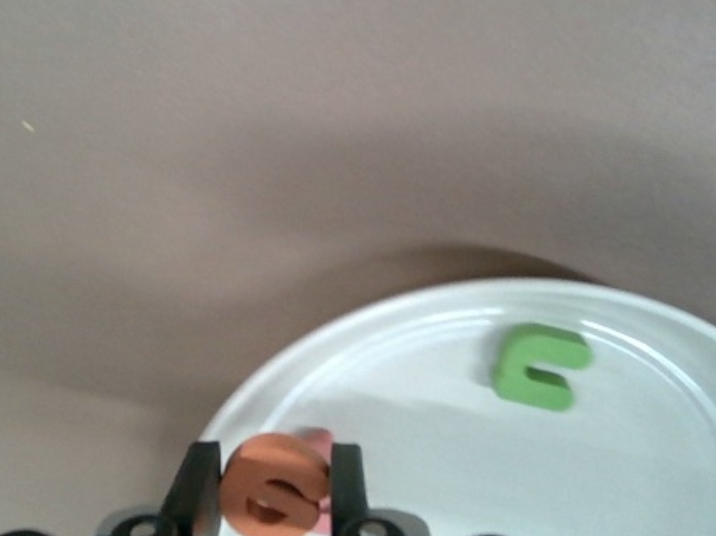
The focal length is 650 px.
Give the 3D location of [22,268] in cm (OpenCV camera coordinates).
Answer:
(-10.2, 0.0, 19.3)

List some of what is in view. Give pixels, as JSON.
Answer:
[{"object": "pinkish-red letter", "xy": [314, 439]}]

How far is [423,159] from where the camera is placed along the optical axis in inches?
7.17

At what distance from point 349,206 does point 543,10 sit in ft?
0.24

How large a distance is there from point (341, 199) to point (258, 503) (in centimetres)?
8.4

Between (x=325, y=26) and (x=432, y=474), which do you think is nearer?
(x=325, y=26)

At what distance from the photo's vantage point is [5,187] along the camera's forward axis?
184 mm

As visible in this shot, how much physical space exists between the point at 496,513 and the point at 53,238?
0.545 feet

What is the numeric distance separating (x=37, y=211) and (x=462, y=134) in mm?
125

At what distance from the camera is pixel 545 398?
0.643 ft

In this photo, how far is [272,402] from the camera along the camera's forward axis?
19.0 centimetres

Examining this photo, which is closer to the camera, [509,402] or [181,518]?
[181,518]

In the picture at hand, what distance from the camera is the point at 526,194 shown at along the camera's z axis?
186mm

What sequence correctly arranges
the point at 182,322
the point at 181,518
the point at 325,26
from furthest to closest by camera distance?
the point at 182,322, the point at 325,26, the point at 181,518

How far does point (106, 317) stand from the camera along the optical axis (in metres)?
0.20

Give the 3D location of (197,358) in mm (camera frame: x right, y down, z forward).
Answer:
(-50, 28, 203)

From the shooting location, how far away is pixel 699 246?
19.1 centimetres

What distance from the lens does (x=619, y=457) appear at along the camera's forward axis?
211mm
